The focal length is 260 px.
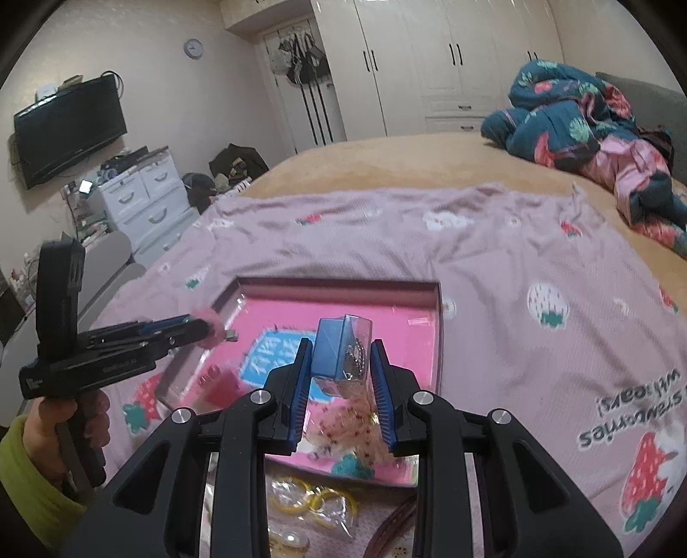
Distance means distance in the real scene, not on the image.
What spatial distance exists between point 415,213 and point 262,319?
0.347 m

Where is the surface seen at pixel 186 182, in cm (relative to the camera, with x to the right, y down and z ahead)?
(-104.2, -67.4, 146.5)

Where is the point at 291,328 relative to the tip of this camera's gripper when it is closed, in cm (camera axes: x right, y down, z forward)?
(-6.6, 2.4, 20.9)

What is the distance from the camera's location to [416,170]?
30.89 inches

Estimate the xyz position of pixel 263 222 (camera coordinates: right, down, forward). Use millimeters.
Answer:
(-188, -143, 608)

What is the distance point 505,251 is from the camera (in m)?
0.351

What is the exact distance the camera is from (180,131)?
1583 mm

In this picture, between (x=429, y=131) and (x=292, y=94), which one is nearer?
(x=429, y=131)

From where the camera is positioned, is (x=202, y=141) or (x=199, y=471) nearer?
(x=199, y=471)

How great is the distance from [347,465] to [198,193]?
70.78 inches

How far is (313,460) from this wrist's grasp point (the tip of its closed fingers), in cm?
13.7

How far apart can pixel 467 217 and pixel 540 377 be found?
335 millimetres

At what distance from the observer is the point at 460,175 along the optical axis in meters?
0.694

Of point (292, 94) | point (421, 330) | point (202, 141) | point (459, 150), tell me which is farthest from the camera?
point (292, 94)

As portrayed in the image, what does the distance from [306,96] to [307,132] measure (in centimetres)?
49.7

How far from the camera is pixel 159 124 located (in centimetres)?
137.2

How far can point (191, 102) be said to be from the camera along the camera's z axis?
5.264 feet

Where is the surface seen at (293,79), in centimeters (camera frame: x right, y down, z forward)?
(-57.0, -244.3, 245.3)

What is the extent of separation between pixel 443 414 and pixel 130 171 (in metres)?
1.624

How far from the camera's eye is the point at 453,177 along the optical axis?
69.0 cm

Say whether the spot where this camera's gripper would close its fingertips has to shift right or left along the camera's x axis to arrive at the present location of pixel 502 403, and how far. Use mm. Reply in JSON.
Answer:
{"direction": "right", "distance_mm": 149}

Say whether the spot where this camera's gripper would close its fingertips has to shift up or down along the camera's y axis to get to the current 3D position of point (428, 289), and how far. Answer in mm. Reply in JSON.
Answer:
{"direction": "up", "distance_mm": 27}

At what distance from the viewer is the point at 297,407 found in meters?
0.076

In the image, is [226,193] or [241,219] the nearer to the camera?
[241,219]

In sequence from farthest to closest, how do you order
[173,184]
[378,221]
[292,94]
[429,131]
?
[292,94] → [429,131] → [173,184] → [378,221]

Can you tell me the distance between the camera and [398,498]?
0.517ft

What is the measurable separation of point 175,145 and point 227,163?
20.14 inches
